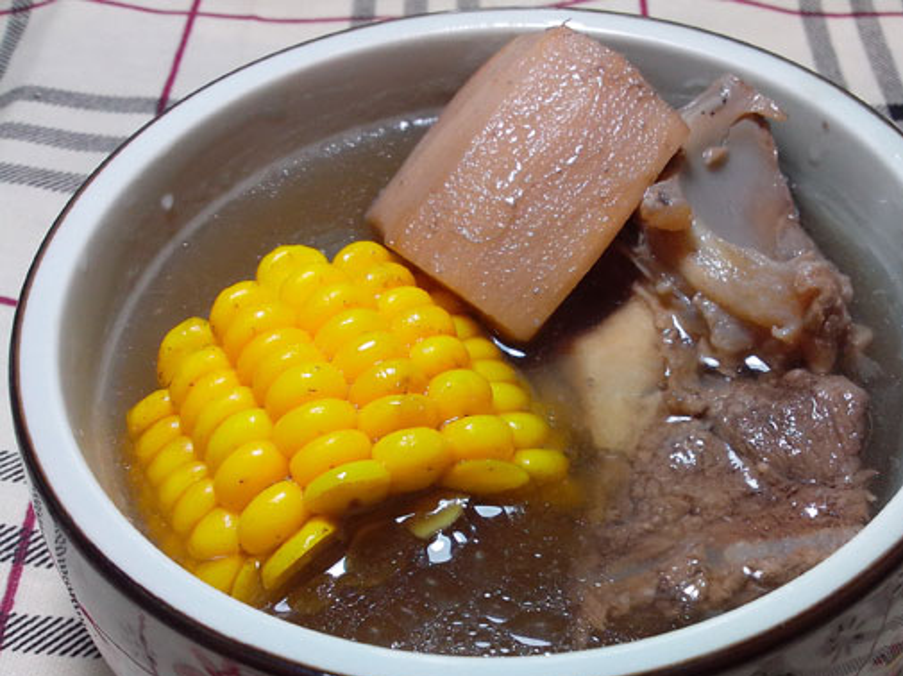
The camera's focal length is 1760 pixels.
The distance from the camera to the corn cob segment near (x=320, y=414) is 9.2 inches.
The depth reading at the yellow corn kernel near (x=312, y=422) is 9.1 inches.
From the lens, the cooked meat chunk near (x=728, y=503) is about 9.5 inches away.
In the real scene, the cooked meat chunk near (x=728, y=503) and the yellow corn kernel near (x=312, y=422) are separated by 2.3 inches, point to point.
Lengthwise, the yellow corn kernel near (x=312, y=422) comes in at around 0.5 inches.
